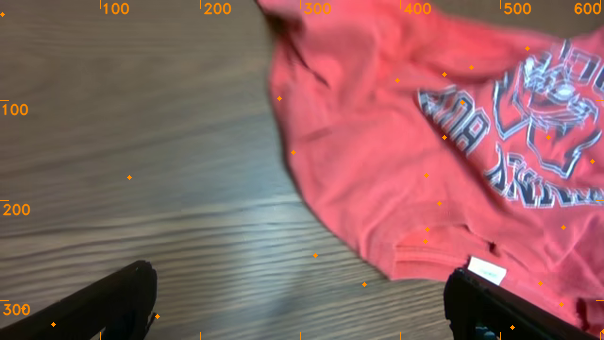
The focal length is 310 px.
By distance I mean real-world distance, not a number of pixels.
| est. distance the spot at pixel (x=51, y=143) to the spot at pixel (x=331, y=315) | 225 mm |
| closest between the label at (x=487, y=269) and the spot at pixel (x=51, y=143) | the spot at pixel (x=51, y=143) |
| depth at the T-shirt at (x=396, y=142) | 269 mm |
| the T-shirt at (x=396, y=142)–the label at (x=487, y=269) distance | 133 mm |
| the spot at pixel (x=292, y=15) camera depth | 268 mm |
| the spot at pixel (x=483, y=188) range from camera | 276 mm |
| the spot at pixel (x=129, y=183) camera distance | 208 mm |
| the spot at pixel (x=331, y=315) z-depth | 219 mm |
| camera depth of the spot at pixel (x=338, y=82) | 269 mm |
